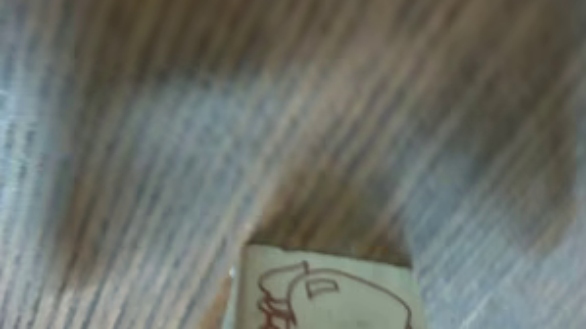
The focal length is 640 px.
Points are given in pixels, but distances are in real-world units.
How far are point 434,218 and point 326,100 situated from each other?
0.092 feet

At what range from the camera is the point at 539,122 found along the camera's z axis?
0.303 feet

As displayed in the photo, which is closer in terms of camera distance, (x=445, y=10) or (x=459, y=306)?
(x=445, y=10)

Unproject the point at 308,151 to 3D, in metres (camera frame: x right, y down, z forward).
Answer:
(0.003, -0.002, 0.096)

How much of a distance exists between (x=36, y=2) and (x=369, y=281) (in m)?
0.064

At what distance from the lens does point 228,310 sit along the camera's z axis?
10.9 cm

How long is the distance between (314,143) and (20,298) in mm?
61

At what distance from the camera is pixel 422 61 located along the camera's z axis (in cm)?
8.7

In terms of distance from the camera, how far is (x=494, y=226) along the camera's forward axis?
103 mm

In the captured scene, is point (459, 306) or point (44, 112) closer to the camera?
point (44, 112)

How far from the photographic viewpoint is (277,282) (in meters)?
0.099

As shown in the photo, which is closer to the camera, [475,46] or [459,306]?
[475,46]

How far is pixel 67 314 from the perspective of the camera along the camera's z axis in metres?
0.116

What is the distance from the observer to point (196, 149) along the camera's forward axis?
0.096m

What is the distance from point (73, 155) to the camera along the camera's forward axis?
0.317ft

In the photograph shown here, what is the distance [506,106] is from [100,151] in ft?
0.197

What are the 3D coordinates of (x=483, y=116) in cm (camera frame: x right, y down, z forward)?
(2.8, -0.7, 9.2)

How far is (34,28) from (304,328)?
0.055 meters

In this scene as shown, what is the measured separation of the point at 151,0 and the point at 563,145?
0.207ft

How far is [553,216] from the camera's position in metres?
0.102

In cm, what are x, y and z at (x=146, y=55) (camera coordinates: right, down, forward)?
(-2.0, -1.5, 8.7)
